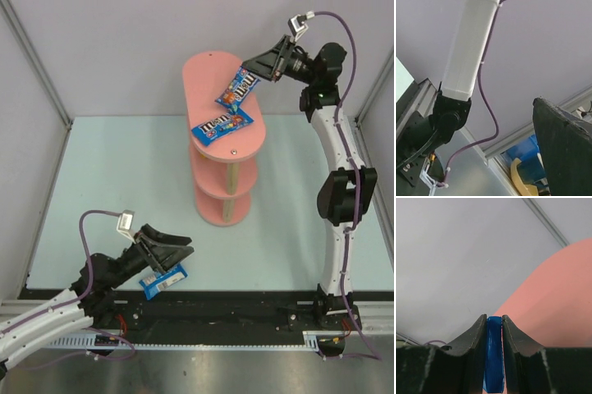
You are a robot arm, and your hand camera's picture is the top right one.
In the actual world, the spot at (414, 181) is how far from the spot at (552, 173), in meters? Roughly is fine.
0.41 meters
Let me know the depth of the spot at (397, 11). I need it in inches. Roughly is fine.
30 inches
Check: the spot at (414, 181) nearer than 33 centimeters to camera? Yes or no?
No
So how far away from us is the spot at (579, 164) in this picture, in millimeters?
103 millimeters
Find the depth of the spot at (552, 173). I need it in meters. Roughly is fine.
0.13 meters
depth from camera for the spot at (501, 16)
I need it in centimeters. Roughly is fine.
77 centimeters
